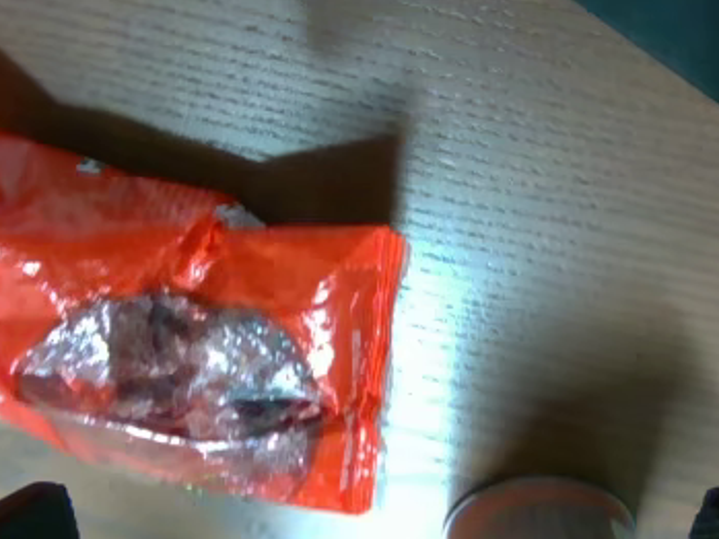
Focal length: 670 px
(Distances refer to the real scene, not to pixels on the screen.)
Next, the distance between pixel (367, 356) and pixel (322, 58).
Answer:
About 7.3 centimetres.
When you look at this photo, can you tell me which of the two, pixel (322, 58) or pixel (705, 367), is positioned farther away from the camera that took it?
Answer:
Pixel (705, 367) is the farther one.
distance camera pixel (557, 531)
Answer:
Its depth is about 20.4 centimetres.
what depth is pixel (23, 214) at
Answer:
It's roughly 15.3 centimetres from the lens.
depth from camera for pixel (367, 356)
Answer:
That's 16.6 centimetres.
